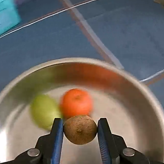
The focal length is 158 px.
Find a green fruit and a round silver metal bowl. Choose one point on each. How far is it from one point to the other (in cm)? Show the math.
Green fruit: pixel (45, 114), depth ≈ 18.0 cm
Round silver metal bowl: pixel (154, 101), depth ≈ 17.1 cm
Difference in the image plane ≈ 13.0 cm
Depth difference = 18.0 - 17.1 = 0.9 cm
Distance = sqrt(difference in the image plane^2 + depth difference^2) = sqrt(13.0^2 + 0.9^2) = 13.0 cm
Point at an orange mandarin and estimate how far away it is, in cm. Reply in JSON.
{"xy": [77, 102], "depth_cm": 18.4}
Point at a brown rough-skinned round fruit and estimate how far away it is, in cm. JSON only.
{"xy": [80, 129], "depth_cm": 11.6}
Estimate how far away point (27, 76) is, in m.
0.21
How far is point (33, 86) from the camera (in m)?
0.22
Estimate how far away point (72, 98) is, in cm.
18.6
